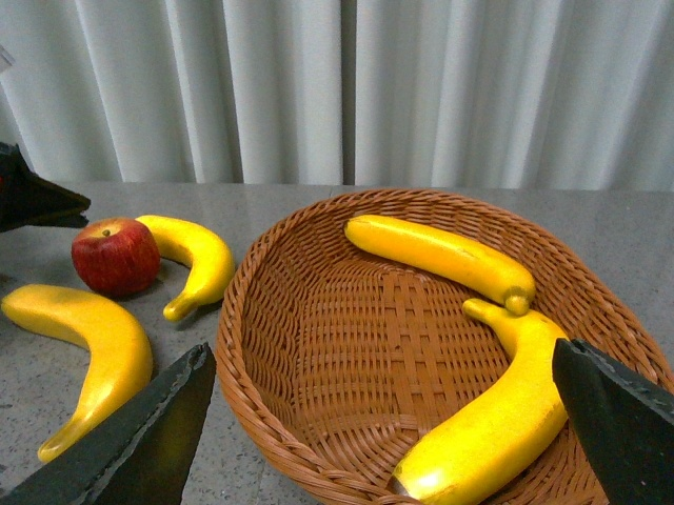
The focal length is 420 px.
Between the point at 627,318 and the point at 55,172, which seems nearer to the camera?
the point at 627,318

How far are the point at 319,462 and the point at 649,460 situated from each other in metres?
0.129

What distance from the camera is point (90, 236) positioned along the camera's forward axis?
1.174 ft

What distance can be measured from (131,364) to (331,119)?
438mm

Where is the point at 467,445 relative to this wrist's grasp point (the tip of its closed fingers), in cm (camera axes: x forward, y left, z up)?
(10.0, -5.4, -6.8)

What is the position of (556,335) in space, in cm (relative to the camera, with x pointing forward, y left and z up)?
(27.1, -14.3, -5.1)

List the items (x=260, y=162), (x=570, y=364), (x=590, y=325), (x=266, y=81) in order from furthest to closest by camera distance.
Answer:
(x=260, y=162)
(x=266, y=81)
(x=590, y=325)
(x=570, y=364)

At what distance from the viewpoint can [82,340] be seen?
30.6 cm

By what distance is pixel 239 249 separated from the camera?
467mm

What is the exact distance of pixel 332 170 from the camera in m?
0.638

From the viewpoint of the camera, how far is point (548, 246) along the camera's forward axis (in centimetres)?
34.2

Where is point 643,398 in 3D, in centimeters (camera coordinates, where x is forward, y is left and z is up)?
(7.5, -5.5, -2.5)

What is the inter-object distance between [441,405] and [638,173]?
0.578 m

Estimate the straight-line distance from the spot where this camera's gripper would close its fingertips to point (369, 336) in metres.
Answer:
0.228

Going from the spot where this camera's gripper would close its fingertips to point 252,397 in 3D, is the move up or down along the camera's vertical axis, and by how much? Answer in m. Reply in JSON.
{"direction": "down", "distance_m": 0.044}

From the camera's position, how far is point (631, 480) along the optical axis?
2.86 inches

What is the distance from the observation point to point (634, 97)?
0.559 meters

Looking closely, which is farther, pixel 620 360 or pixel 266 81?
pixel 266 81

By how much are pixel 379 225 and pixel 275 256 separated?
0.108 metres

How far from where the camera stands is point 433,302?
36.1 cm

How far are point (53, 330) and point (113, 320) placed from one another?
6.3 cm

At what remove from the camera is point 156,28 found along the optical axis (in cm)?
58.0

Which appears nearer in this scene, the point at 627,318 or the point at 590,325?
the point at 627,318

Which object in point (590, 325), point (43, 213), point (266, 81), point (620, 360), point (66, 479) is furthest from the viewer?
point (266, 81)

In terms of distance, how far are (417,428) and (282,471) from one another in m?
0.108

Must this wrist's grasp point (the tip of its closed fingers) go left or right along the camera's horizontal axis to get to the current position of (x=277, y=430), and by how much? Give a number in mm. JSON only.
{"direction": "left", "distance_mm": 34}

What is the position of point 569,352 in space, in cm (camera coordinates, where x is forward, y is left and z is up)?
(9.2, -5.1, -2.1)
